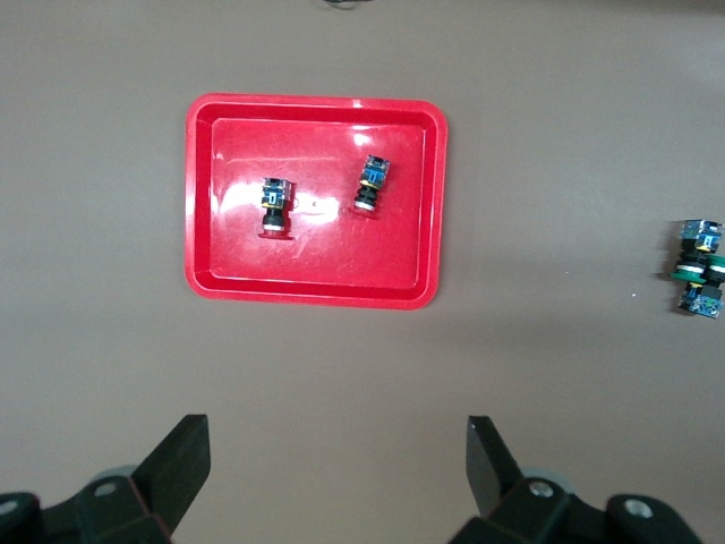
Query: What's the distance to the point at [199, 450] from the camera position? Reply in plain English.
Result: From where the picture was taken, the point at [199, 450] is about 14.5 cm away.
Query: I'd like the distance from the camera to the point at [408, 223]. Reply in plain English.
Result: From the viewpoint of this photo, the point at [408, 223] is 58.7 cm away.
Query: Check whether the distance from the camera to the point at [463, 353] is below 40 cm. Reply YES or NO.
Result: NO.
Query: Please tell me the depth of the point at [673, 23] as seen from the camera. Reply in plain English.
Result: The point at [673, 23] appears at a camera distance of 54.9 cm.
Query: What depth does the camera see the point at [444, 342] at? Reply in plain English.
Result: The point at [444, 342] has a depth from the camera of 60.1 cm.
